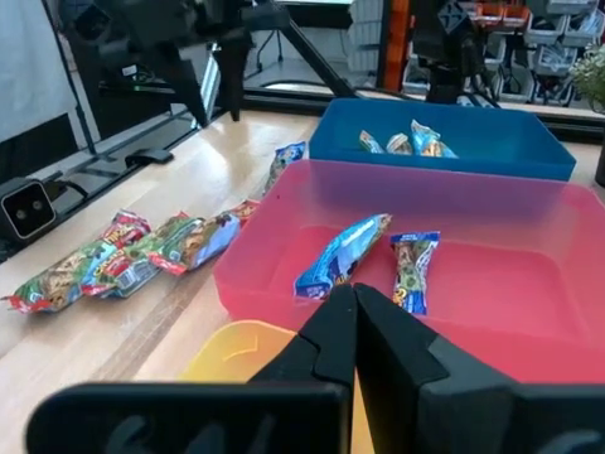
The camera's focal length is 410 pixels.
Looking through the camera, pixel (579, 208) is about 32.5 cm away.
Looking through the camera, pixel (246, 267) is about 30.0 cm away.
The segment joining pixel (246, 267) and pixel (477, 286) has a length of 18.7 cm.
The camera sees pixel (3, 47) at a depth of 208.5 cm.
